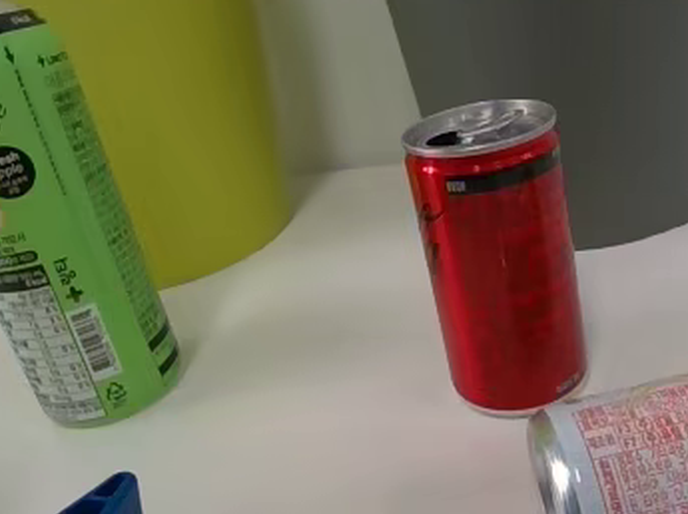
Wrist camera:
Ranking the red can and the light green bin by distance from the camera, which comes out farther?
Answer:
the light green bin
Width of the red can please. I need it in m.
Answer:
0.051m
distance camera the green bottle
I need it in m.
Answer:
0.291m
Longest side of the red can — how long? I need it in m.
Answer:
0.112m
